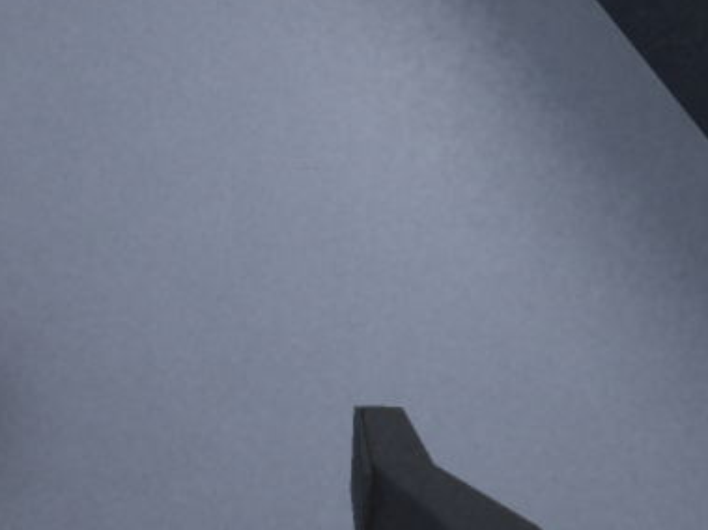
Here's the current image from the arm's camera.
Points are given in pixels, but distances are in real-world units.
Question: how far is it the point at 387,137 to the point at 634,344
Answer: Around 17.8 cm, point to point.

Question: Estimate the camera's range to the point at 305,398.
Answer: I'd say 26.3 cm.

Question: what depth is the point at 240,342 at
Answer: Maybe 25.7 cm.

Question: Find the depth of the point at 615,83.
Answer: It's about 33.0 cm away.

